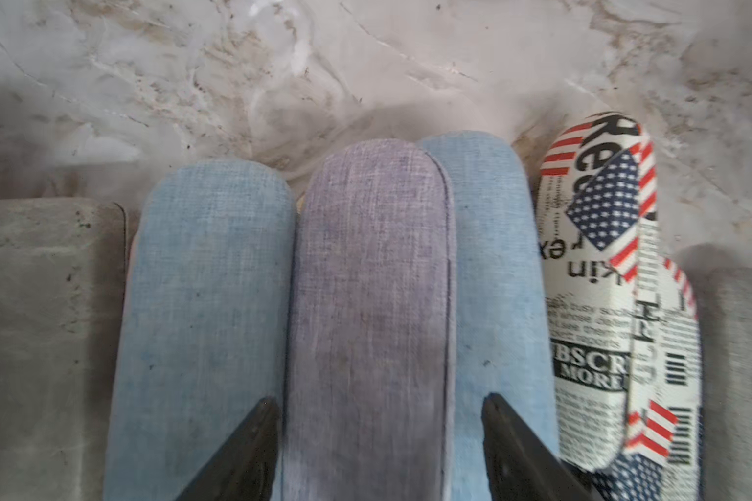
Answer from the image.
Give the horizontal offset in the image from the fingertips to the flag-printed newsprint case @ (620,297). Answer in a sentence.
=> With respect to the gripper tips, the lateral displacement of the flag-printed newsprint case @ (620,297) is 10.1 centimeters to the right.
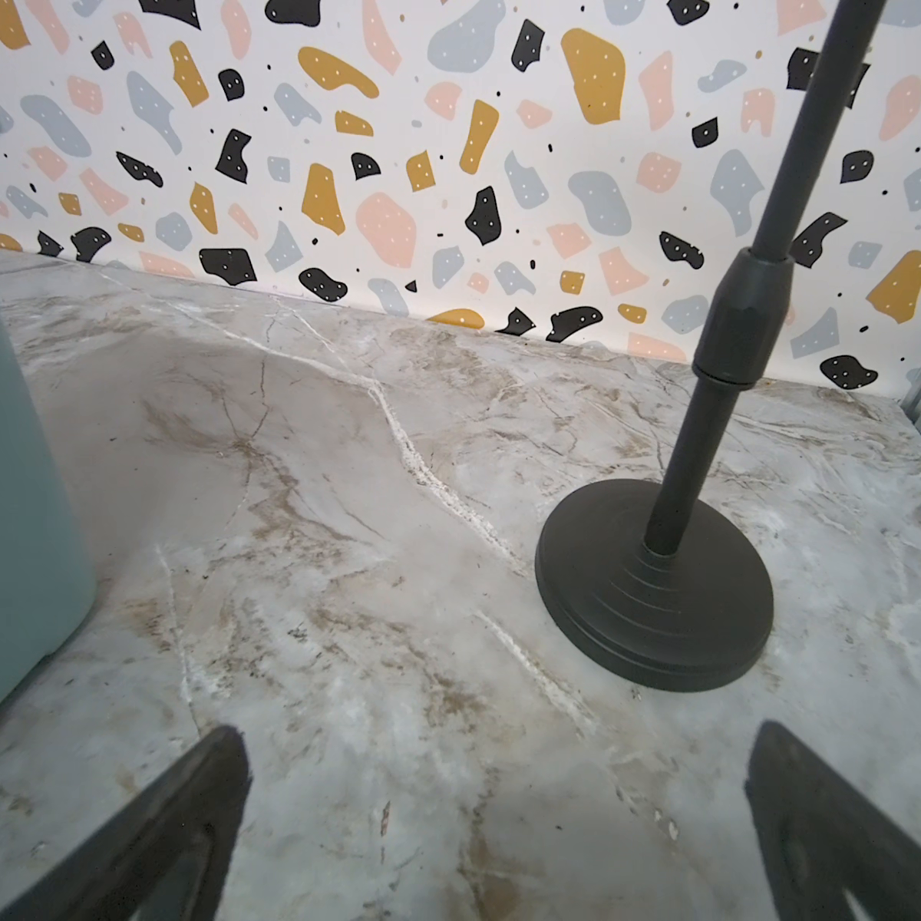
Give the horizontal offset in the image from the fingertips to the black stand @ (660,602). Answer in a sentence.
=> With respect to the gripper tips, the lateral displacement of the black stand @ (660,602) is 7.0 centimeters to the right.
